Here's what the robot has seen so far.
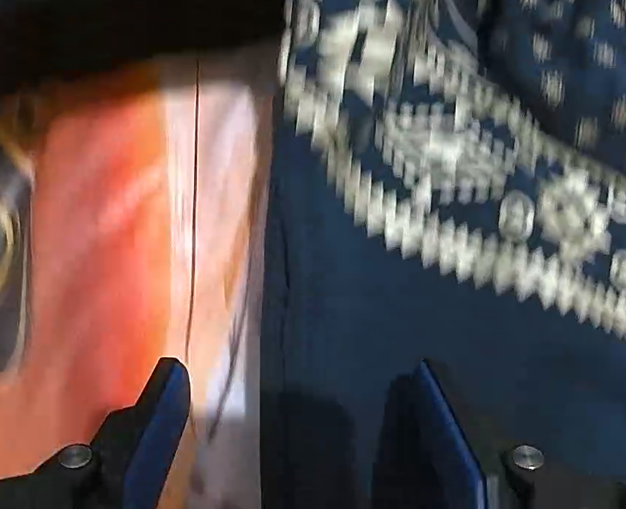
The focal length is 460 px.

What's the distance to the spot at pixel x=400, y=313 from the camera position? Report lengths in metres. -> Around 0.123 meters.
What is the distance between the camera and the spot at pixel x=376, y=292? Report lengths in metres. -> Around 0.124 meters.
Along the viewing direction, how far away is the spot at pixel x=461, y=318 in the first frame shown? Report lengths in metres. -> Around 0.124 meters.
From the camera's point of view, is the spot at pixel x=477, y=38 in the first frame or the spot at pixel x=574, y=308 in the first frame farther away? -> The spot at pixel x=477, y=38 in the first frame.
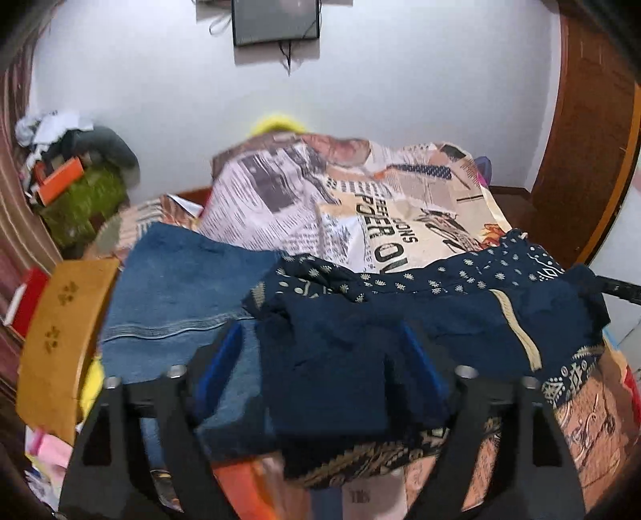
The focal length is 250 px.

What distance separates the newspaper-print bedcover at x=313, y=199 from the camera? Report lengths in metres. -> Around 0.442 meters.
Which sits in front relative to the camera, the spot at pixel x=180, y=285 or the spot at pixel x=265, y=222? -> The spot at pixel x=180, y=285.
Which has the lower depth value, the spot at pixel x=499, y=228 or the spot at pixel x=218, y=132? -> The spot at pixel x=499, y=228.
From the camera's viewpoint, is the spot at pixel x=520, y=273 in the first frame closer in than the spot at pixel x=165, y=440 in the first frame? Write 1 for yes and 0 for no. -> 0
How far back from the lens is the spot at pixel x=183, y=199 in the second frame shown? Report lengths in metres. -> Around 0.698 meters.
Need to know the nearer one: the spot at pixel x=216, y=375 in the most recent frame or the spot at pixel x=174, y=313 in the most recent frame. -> The spot at pixel x=216, y=375 in the most recent frame.
